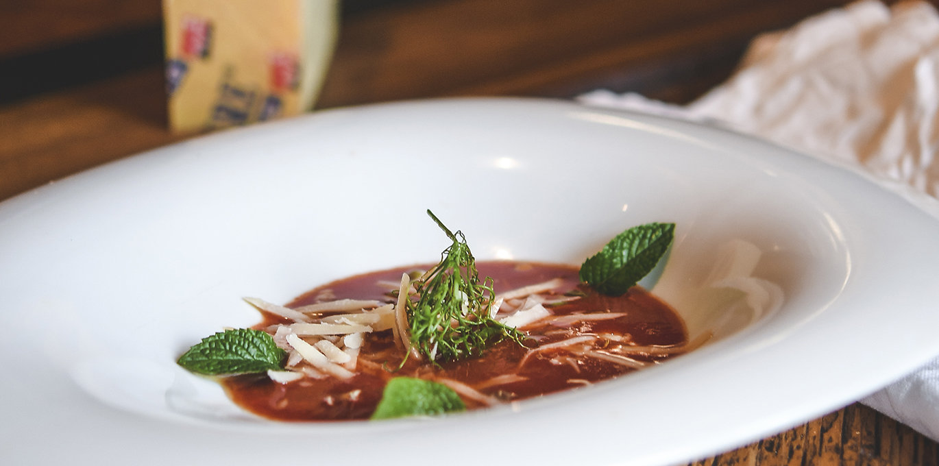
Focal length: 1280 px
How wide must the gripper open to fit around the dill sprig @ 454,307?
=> 3 cm
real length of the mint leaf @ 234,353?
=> 4 cm
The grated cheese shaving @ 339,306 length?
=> 3 cm
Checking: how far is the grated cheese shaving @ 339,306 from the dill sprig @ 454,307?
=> 5 cm
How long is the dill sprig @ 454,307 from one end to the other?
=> 5 cm
